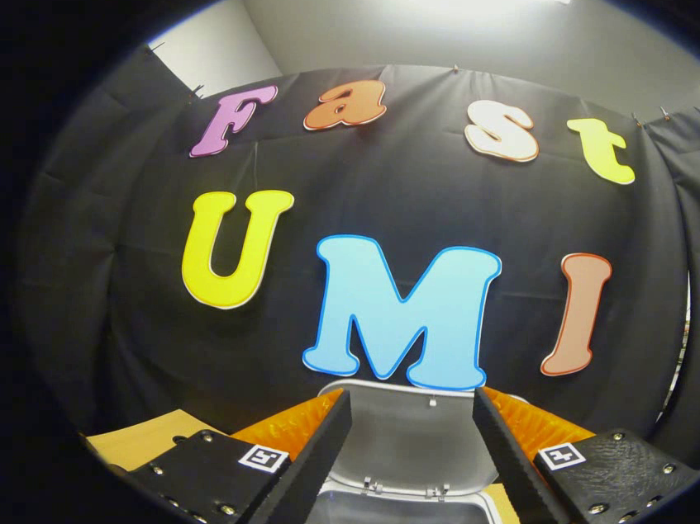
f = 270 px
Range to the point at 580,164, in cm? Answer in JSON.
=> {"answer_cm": 39.2}
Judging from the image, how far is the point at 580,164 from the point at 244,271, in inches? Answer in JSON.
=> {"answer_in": 31.6}
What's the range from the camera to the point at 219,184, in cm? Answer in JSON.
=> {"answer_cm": 59.8}
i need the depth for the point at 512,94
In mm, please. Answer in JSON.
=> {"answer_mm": 475}
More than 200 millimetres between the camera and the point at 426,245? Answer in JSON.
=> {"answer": true}
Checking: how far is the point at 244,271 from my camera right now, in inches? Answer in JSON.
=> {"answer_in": 20.5}
